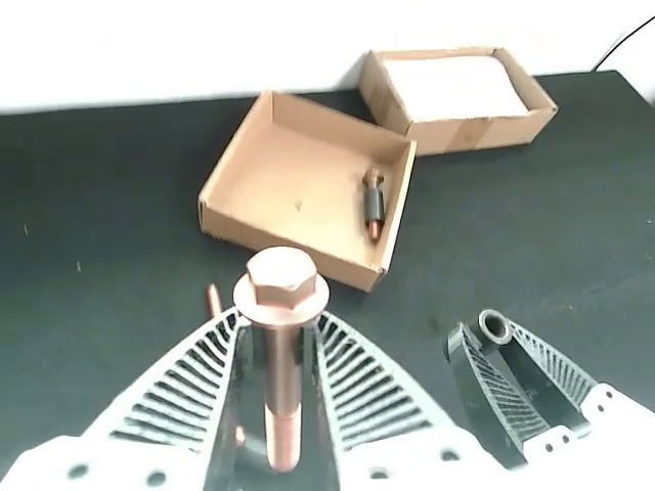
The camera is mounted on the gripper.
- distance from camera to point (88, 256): 0.36 m
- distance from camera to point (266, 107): 0.44 m
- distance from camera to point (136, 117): 0.44 m
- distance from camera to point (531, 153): 0.55 m
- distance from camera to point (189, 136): 0.44 m
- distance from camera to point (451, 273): 0.42 m
